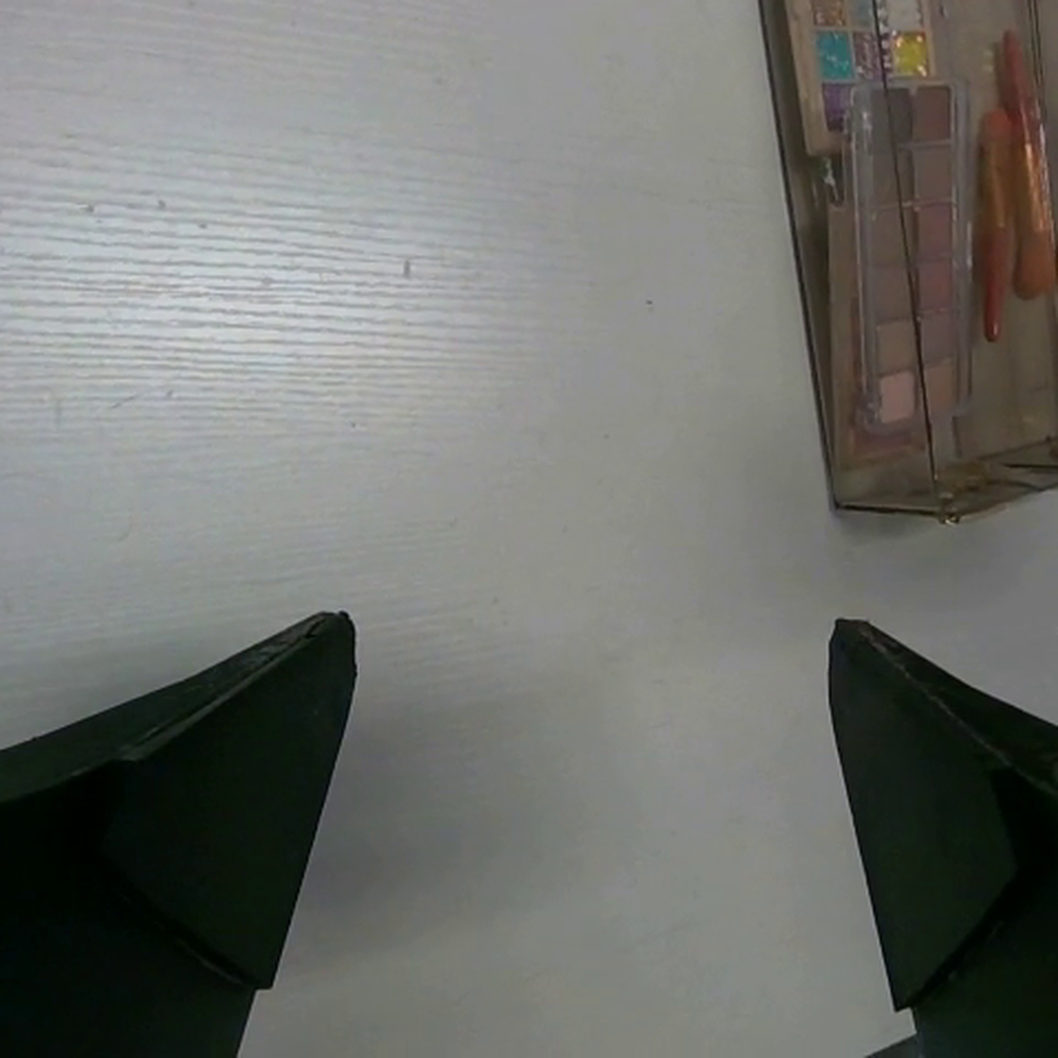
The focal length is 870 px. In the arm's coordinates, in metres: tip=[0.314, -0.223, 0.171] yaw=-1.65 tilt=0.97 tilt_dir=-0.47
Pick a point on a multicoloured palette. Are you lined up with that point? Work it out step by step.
Multicoloured palette: at (847, 42)
Spot straight below the gripper: (378, 578)
Gap right in the image ≈ 0.171 m
Gap up in the image ≈ 0.204 m
Image right, in the arm's axes = (cos(yaw), sin(yaw)) = (cos(-1.65), sin(-1.65)) = (-0.079, -0.997)
Image up, in the arm's axes = (-sin(yaw), cos(yaw)) = (0.997, -0.079)
Move = gap right × image right + gap up × image up = 0.171 × (-0.079, -0.997) + 0.204 × (0.997, -0.079) = (0.190, -0.187) m
Target = tip + move = (0.314, -0.223) + (0.190, -0.187) = (0.504, -0.410) m
Distance to move = √(0.190² + (-0.187)²) = 0.267 m
Lined up (within 0.02 m)? 0.267 ≥ 0.02, so no
